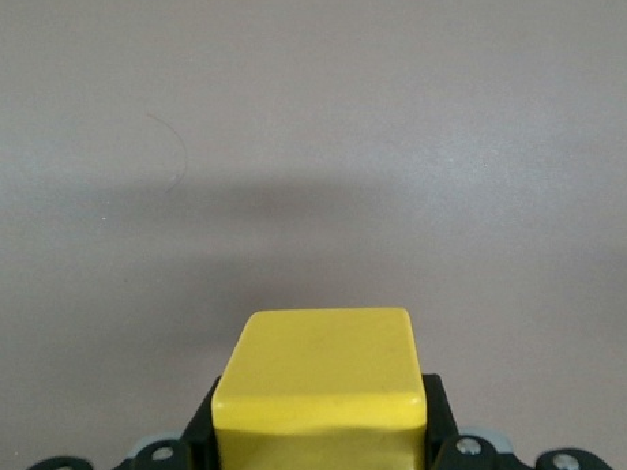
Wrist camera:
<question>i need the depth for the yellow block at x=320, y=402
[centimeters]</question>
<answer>12.1 centimeters</answer>
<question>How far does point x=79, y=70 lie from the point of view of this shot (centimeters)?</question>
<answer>38.4 centimeters</answer>
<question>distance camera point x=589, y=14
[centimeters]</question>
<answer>33.9 centimeters</answer>
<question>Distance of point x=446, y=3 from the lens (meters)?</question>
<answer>0.350 meters</answer>
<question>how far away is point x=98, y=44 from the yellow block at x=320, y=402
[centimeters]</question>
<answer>34.8 centimeters</answer>
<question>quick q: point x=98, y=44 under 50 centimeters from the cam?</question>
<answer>yes</answer>
